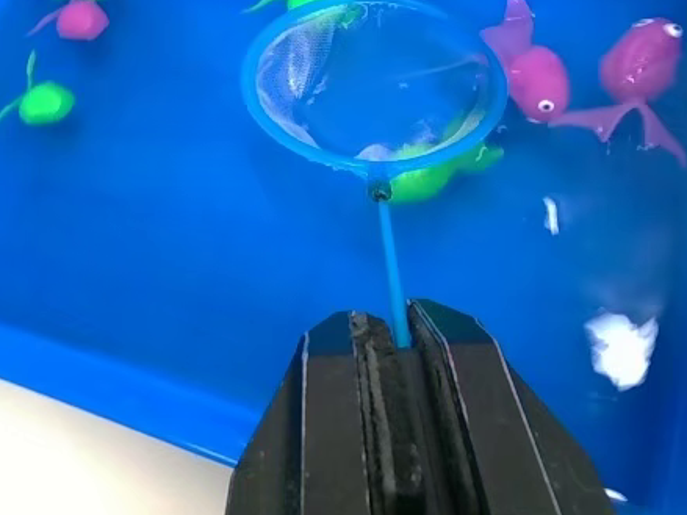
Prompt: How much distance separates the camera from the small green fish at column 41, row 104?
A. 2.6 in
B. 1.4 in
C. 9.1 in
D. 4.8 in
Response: C

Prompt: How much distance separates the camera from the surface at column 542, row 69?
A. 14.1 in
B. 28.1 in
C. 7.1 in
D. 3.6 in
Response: C

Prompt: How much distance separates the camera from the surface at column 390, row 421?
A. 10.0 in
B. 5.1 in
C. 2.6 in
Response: C

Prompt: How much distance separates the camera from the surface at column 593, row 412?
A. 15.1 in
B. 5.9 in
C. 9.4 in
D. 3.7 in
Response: B

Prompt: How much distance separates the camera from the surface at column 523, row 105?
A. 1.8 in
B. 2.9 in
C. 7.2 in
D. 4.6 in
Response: C

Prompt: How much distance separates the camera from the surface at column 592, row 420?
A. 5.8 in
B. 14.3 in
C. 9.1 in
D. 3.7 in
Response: A

